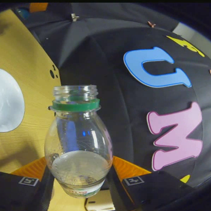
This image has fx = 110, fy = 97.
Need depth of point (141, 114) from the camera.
43.4 cm.
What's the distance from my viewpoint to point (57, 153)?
7.4 cm.
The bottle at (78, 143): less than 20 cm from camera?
Yes.
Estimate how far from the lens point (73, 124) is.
7.9 cm.
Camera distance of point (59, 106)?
7.5 cm.
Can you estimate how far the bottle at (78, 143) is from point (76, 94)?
4.3 cm.
